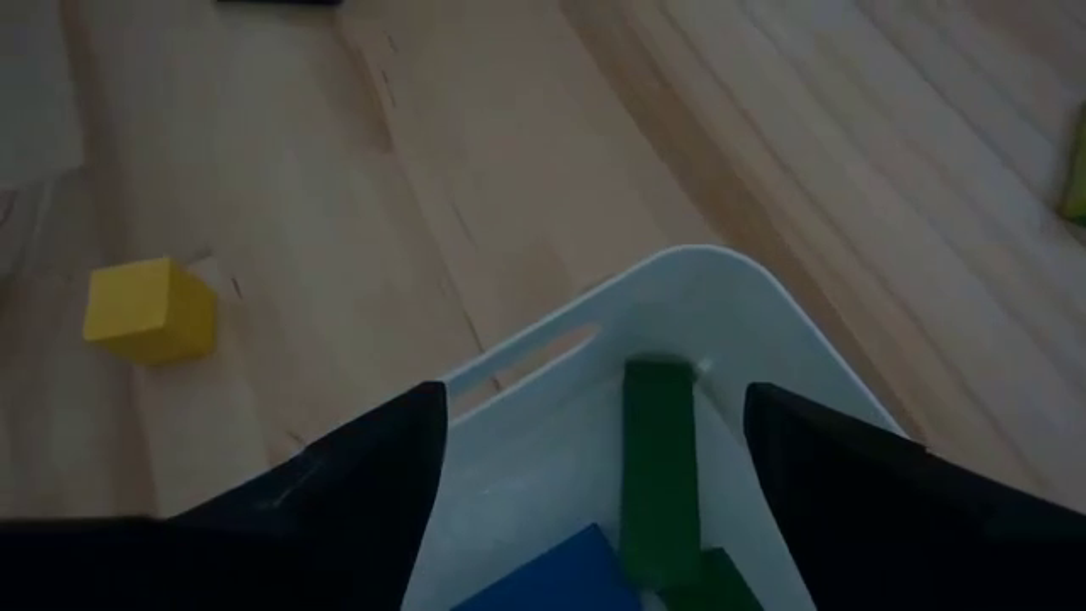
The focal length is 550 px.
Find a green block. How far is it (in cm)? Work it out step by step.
Location: (662, 523)
Edge pixels: (623, 475), (696, 475)
Span in pixels = 696 - 623 = 73 px
Real span ~ 2.4 cm
Distance = focal length * real span / span in pixels = 550 * 2.4 / 73 = 18.1 cm
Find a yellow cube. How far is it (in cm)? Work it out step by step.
Location: (148, 321)
Edge pixels: (149, 260), (149, 364)
Span in pixels = 364 - 260 = 104 px
Real span ~ 4.1 cm
Distance = focal length * real span / span in pixels = 550 * 4.1 / 104 = 21.7 cm
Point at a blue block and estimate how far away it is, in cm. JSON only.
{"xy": [570, 579], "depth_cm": 17.5}
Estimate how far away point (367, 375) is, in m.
0.220
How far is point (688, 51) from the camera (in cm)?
28.3
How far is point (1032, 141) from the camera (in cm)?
25.7
